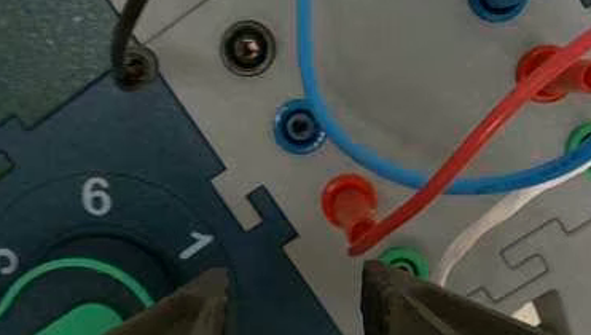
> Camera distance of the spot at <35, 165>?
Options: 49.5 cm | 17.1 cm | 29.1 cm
17.1 cm
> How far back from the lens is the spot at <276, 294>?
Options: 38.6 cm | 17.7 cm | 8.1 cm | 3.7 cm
17.7 cm
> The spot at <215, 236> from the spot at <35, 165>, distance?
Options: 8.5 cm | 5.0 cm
5.0 cm
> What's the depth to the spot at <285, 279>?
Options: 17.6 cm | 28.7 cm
17.6 cm
